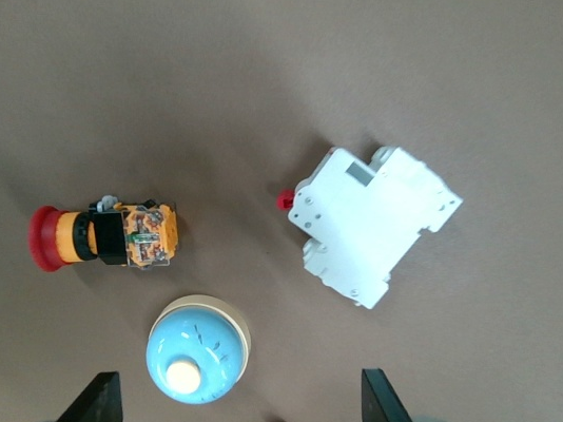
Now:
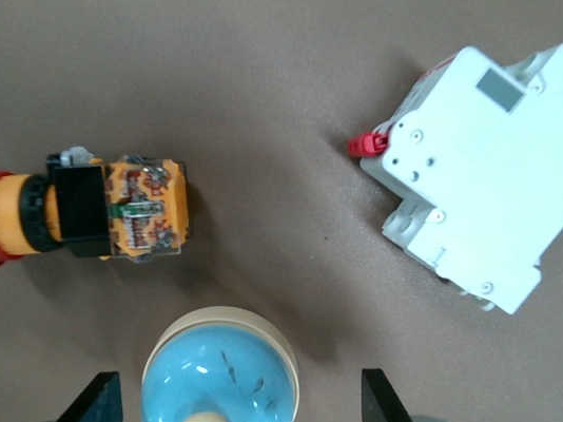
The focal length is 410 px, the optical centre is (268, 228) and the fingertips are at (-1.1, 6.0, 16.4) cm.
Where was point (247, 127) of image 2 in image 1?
[216, 179]
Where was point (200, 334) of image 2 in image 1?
[182, 313]
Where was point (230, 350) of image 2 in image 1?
[199, 324]
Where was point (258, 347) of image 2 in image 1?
[217, 322]
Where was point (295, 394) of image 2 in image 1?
[244, 352]
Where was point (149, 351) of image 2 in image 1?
[153, 322]
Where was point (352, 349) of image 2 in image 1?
[284, 325]
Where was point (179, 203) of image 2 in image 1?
[170, 231]
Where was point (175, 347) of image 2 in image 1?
[167, 321]
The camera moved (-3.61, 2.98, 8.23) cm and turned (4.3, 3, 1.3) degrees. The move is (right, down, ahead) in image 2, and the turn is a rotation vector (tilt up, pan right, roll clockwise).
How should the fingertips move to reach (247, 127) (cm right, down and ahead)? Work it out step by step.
Same point in image 1: (216, 179)
Lens distortion: small
Corrected for the turn = (216, 179) rotated by (-4.3, -3, -1.3) degrees = (194, 211)
Shift in y = 211 - 127 = 84 px
Pixels from centre = 211 - 228 = -17 px
Depth = (focal length * move down - pixels from centre * move ahead) / shift = (410 * 2.98 - (-17) * 8.23) / 84 = (1221.8 - (-139.91)) / 84 = 1361.71 / 84 = 16.2 cm
Right of the camera = (x - centre x) * depth / focal length = (247 - 268) * 16.2 / 410 = -0.8 cm
Down from the camera = (y - centre y) * depth / focal length = (127 - 228) * 16.2 / 410 = -4.0 cm
Offset = (right, down, depth) - fingertips = (-0.8, -4.0, 16.2) - (-1.1, 6.0, 16.4) = (0.3, -10.0, -0.2) cm
Between the fingers? no
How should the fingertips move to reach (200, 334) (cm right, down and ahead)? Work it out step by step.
Same point in image 1: (182, 313)
Lens distortion: small
Corrected for the turn = (182, 313) rotated by (-4.3, -3, -1.3) degrees = (160, 349)
Shift in x = 160 - 200 = -40 px
Pixels from centre = 160 - 268 = -108 px
Depth = (focal length * move right - pixels from centre * move ahead) / shift = (410 * (-3.61) - (-108) * 8.23) / (-40) = (-1480.1 - (-888.84)) / (-40) = -591.26 / (-40) = 14.8 cm
Right of the camera = (x - centre x) * depth / focal length = (200 - 268) * 14.8 / 410 = -2.5 cm
Down from the camera = (y - centre y) * depth / focal length = (334 - 228) * 14.8 / 410 = 3.8 cm
Offset = (right, down, depth) - fingertips = (-2.5, 3.8, 14.8) - (-1.1, 6.0, 16.4) = (-1.4, -2.2, -1.6) cm
Between the fingers? no
